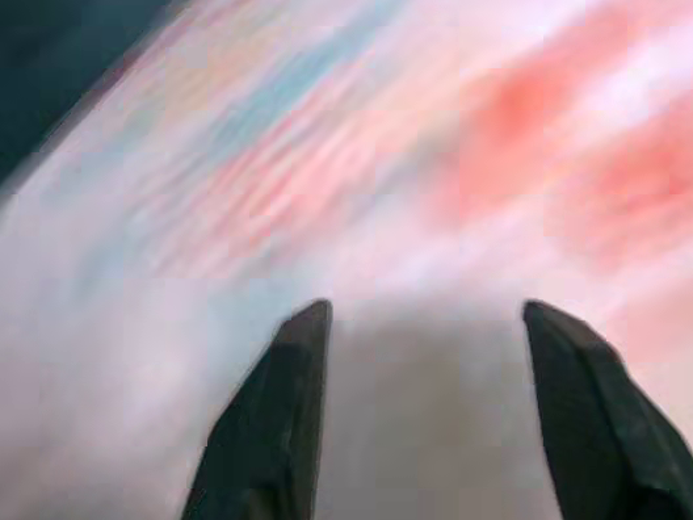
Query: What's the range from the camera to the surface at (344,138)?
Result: 0.203m.
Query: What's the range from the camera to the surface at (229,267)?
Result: 0.200m.
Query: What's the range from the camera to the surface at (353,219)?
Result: 0.178m.
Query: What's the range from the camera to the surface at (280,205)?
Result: 0.203m.
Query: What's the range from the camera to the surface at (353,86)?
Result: 0.217m.
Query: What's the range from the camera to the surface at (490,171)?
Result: 0.160m.
